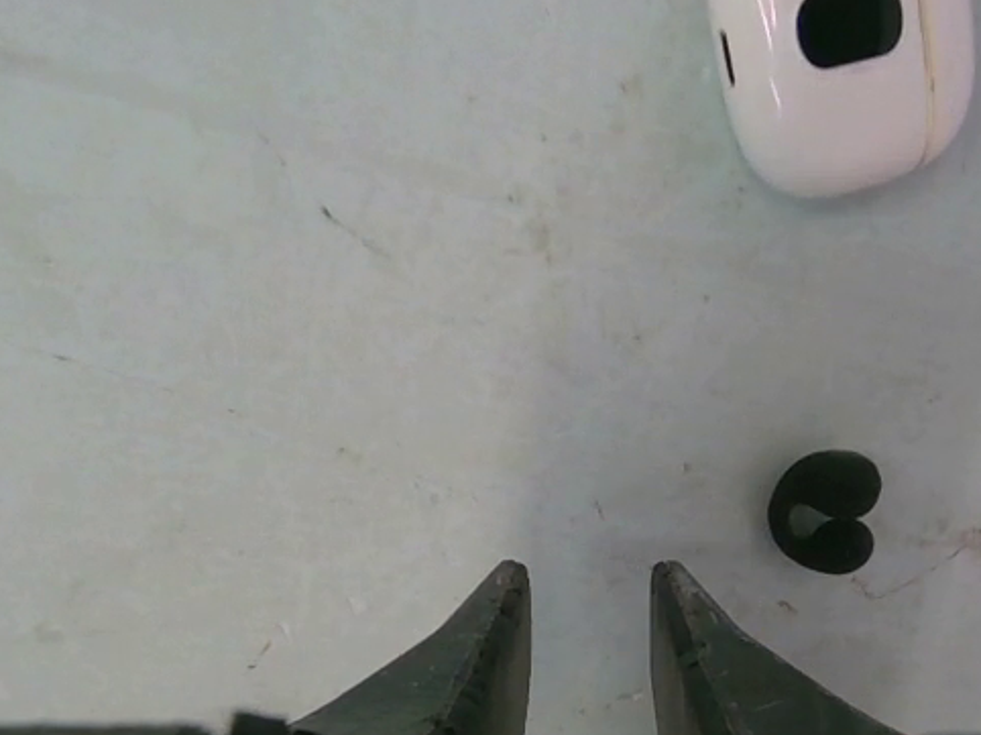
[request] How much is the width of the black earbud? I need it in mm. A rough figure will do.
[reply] 19
